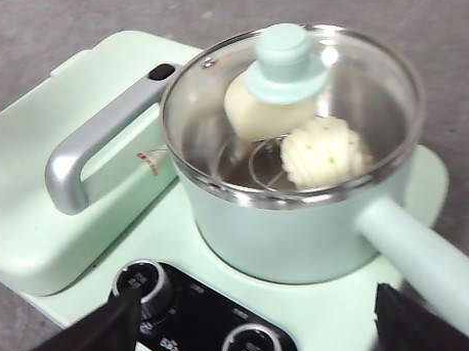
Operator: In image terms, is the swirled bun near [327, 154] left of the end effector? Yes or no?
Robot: No
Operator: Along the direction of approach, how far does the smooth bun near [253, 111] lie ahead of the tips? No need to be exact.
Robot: ~217mm
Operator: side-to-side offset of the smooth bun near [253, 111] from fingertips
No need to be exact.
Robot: Left by 2mm
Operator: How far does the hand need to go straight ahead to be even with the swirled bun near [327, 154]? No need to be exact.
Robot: ~168mm
